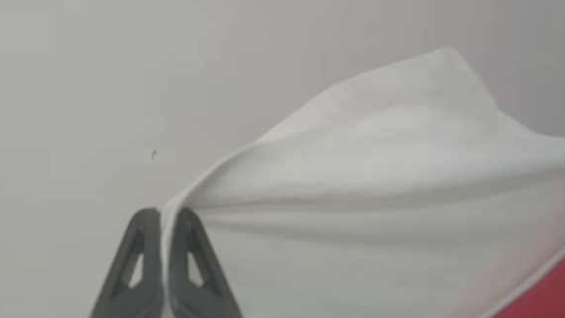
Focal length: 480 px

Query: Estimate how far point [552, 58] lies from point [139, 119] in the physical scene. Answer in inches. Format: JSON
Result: {"estimate_in": 13.3}
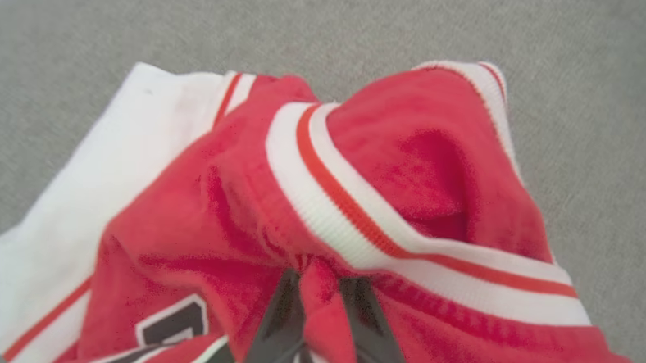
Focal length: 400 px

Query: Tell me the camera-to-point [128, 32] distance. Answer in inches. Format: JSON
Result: {"estimate_in": 8.8}
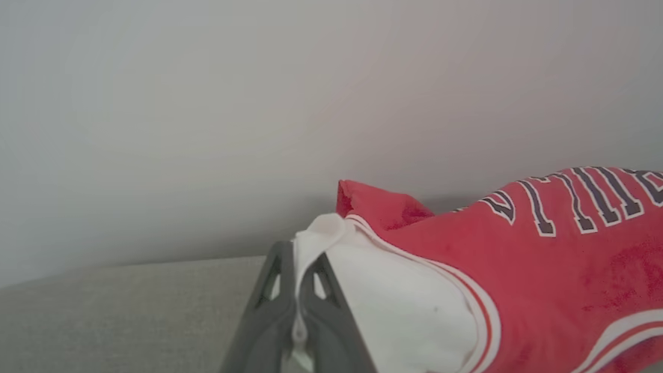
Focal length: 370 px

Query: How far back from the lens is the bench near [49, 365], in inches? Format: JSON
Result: {"estimate_in": 8.2}
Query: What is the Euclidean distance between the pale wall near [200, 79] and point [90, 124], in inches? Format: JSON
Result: {"estimate_in": 3.8}
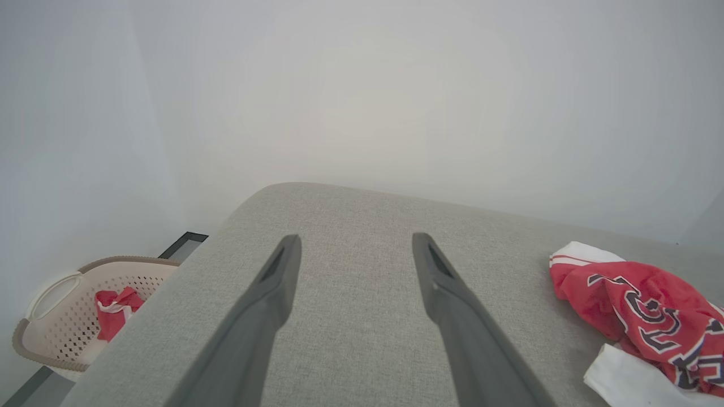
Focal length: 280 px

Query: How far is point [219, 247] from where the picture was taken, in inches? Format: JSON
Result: {"estimate_in": 14.2}
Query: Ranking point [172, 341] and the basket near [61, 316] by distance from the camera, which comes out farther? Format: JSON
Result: {"estimate": "basket near [61, 316]"}
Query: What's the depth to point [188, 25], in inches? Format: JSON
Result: {"estimate_in": 21.0}
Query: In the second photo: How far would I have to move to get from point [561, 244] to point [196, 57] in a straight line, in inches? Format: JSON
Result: {"estimate_in": 8.1}
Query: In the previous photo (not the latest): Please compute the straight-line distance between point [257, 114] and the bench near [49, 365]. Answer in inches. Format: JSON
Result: {"estimate_in": 8.5}
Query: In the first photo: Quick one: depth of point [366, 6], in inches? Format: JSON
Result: {"estimate_in": 14.8}
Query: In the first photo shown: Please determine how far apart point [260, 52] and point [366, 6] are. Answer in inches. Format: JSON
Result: {"estimate_in": 3.3}
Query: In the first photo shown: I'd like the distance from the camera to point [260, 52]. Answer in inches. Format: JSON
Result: {"estimate_in": 14.9}
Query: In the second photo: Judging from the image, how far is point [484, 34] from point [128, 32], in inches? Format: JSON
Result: {"estimate_in": 7.7}
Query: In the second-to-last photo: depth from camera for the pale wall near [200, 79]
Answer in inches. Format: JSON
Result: {"estimate_in": 9.7}
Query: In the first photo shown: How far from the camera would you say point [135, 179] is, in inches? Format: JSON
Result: {"estimate_in": 15.9}
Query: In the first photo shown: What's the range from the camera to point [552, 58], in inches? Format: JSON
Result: {"estimate_in": 17.0}
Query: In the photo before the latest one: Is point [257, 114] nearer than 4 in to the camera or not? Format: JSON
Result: {"estimate": false}
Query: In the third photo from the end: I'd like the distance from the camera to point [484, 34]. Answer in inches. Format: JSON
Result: {"estimate_in": 8.9}
